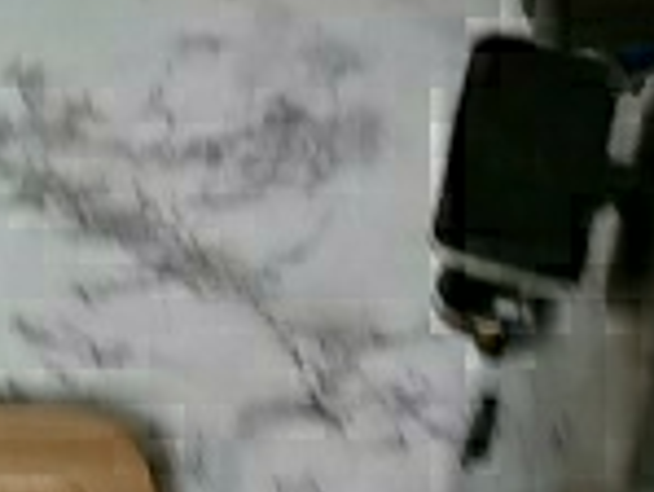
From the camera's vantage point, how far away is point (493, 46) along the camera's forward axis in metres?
0.219

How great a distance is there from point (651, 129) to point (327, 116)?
18.0cm

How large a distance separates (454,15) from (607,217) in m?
0.187

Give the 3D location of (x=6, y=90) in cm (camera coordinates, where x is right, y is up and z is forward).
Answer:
(-8.7, 4.2, 38.2)

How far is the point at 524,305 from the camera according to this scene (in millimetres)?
299

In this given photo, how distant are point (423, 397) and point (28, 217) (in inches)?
4.61

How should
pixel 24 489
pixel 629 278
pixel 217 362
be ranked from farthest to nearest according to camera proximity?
pixel 217 362, pixel 24 489, pixel 629 278

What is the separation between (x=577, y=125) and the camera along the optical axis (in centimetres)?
21.5

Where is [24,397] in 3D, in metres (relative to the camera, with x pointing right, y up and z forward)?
(-0.079, -0.040, 0.361)

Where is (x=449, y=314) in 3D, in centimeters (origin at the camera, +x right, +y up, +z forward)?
(2.9, -1.6, 31.3)

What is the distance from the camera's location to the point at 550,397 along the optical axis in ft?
0.779

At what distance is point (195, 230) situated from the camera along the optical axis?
1.231 feet

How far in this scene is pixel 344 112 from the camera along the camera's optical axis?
38.5cm

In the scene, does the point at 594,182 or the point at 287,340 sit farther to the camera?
the point at 287,340

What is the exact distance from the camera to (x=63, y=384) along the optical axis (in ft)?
1.191

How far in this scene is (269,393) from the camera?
1.197ft

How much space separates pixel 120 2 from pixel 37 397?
0.113m

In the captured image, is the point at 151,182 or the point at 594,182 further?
the point at 151,182

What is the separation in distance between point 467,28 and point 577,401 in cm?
19.7

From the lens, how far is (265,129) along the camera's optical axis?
1.257 ft

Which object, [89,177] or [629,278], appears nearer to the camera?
[629,278]

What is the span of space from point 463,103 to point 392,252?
16.1cm

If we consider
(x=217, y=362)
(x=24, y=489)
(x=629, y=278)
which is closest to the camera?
(x=629, y=278)
